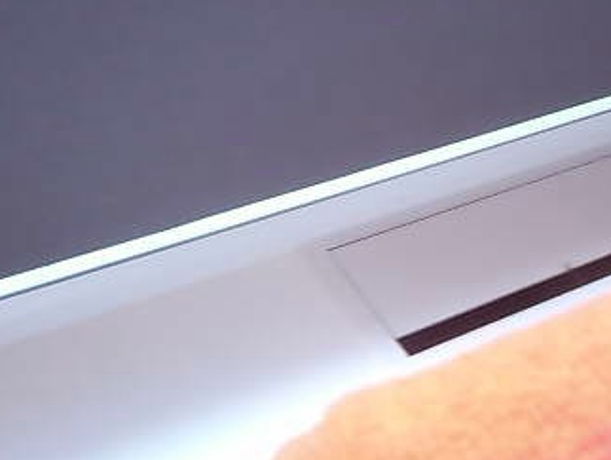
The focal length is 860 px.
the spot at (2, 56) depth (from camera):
0.391 metres.
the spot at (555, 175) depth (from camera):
0.571 metres.
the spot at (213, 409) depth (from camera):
0.427 metres.
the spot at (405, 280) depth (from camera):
0.495 metres.
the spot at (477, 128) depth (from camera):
0.557 metres.
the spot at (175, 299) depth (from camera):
0.486 metres.
